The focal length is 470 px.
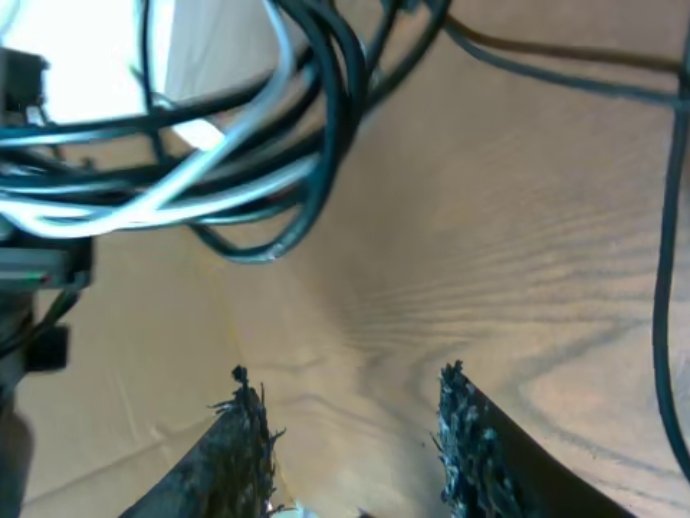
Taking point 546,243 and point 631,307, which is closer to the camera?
point 631,307

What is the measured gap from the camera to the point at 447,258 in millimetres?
299

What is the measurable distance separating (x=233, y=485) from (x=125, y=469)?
2.813 ft

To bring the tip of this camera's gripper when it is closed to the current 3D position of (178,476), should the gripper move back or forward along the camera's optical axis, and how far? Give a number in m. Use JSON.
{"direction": "back", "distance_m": 0.030}

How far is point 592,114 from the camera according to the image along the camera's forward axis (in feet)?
0.635

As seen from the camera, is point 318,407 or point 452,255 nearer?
point 452,255

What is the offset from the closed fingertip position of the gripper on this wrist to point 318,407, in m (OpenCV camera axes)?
(-0.032, 0.154, 0.497)

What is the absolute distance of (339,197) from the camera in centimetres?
39.4

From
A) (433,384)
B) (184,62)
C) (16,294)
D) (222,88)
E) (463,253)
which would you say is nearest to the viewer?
(16,294)

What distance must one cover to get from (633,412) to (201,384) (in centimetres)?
77.5

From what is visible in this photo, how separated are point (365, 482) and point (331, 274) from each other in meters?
0.255

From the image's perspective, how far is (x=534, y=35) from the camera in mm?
206

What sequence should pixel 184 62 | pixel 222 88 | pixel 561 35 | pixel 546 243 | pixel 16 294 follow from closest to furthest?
1. pixel 16 294
2. pixel 561 35
3. pixel 546 243
4. pixel 222 88
5. pixel 184 62

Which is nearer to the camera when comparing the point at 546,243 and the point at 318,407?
the point at 546,243

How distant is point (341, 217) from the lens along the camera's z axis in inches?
15.79

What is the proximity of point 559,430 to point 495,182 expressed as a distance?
142 mm

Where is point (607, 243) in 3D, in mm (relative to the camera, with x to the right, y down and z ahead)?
(115, -7, 205)

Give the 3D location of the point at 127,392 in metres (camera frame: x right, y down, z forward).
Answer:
(-0.381, 0.233, 0.807)

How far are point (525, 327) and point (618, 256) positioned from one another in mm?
72

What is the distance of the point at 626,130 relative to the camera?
0.184 metres

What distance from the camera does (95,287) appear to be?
0.816 meters

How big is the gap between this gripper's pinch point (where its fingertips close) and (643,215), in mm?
162

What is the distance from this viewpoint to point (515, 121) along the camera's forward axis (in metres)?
0.227

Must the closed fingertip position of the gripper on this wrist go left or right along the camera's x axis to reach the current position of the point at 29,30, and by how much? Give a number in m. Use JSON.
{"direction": "left", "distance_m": 0.419}

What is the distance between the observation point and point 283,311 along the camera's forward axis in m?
0.602

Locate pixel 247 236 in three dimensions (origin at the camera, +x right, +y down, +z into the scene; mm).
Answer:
(-132, -30, 635)

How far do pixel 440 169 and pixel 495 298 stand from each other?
3.27 inches
